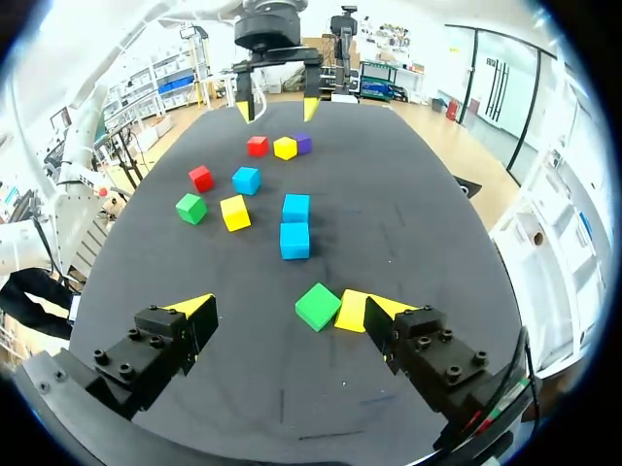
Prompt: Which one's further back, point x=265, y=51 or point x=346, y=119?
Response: point x=346, y=119

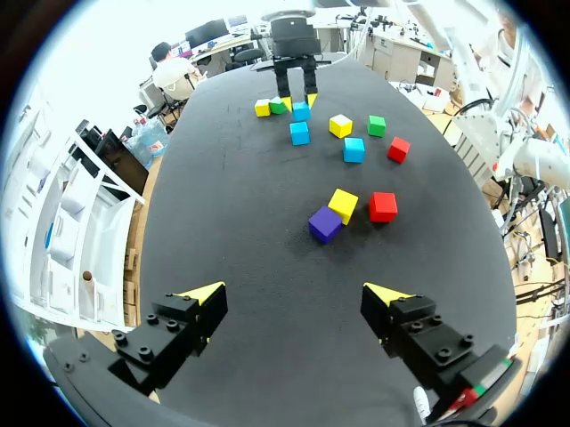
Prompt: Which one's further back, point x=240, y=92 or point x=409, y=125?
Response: point x=240, y=92

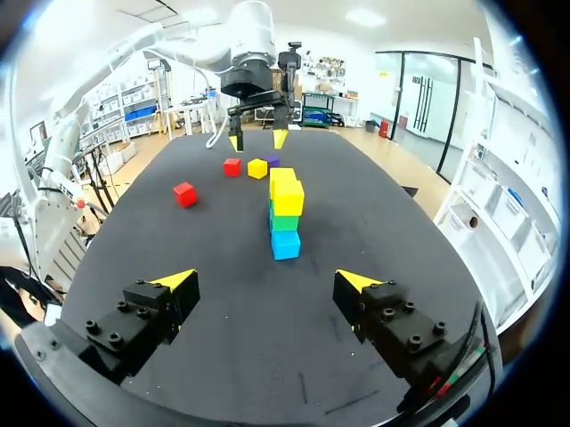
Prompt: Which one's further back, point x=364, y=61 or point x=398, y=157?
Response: point x=364, y=61

